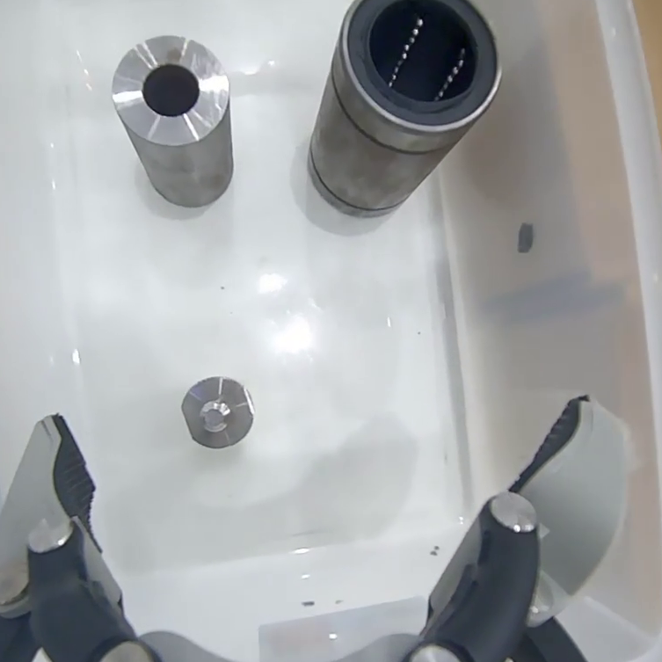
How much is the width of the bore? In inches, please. 0.7 in
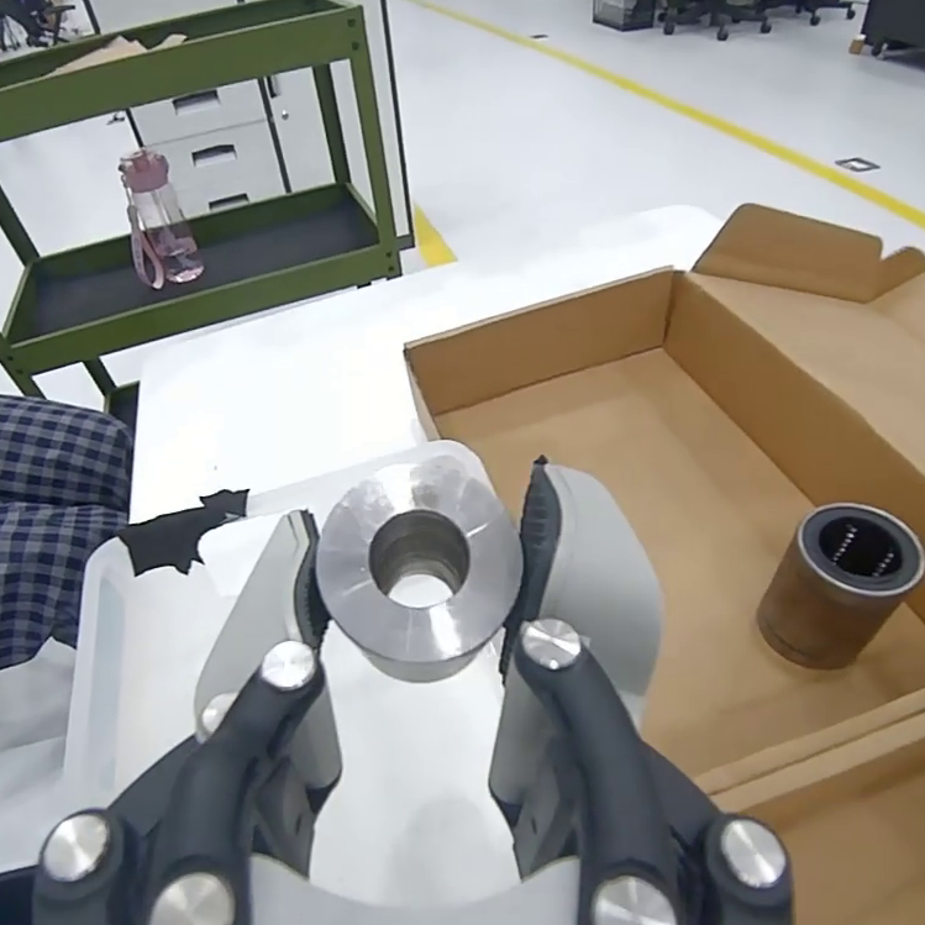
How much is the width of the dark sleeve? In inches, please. 2.1 in
